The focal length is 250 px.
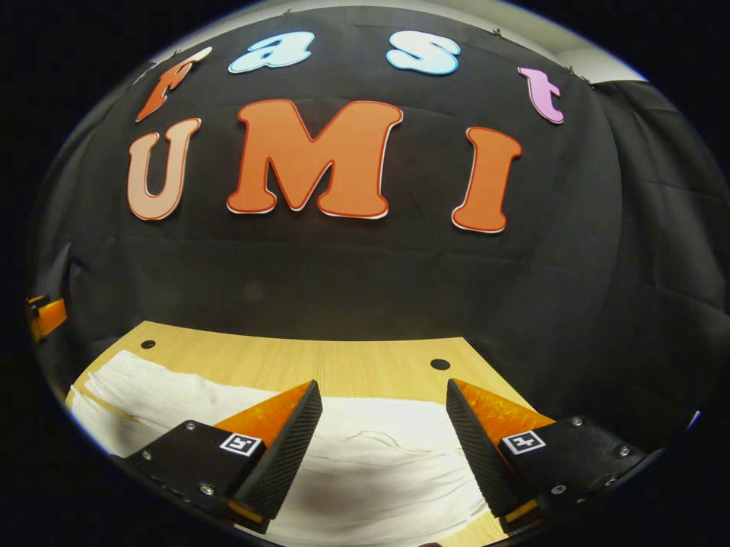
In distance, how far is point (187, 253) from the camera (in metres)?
0.492

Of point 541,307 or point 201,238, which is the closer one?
point 201,238

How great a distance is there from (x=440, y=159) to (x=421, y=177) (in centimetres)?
7.4

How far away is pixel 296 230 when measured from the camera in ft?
1.723

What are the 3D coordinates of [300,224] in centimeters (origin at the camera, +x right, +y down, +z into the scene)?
(-14.4, -12.4, 52.2)

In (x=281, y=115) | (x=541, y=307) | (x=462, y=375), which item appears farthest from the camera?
(x=541, y=307)

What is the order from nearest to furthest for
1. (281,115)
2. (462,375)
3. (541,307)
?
(281,115), (462,375), (541,307)

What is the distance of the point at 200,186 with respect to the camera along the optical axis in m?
0.441

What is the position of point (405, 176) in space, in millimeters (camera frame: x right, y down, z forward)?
(90, -253, 514)

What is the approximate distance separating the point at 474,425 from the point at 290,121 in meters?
0.611

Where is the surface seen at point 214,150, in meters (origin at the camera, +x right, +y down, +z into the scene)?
(-0.353, -0.321, 0.415)

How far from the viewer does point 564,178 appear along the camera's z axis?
0.564m

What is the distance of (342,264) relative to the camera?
0.575m

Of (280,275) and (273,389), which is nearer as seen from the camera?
(273,389)

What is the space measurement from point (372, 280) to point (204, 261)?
1.407ft

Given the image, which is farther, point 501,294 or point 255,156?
point 501,294

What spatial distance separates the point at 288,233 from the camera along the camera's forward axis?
0.525 meters

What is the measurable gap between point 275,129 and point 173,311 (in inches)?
23.83

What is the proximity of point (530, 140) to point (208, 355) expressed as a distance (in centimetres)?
112.5

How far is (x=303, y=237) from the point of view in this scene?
53.4 cm

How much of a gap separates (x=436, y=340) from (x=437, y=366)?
0.154 m

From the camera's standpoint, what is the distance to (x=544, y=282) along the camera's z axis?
65.3 centimetres

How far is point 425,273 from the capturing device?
2.032 feet
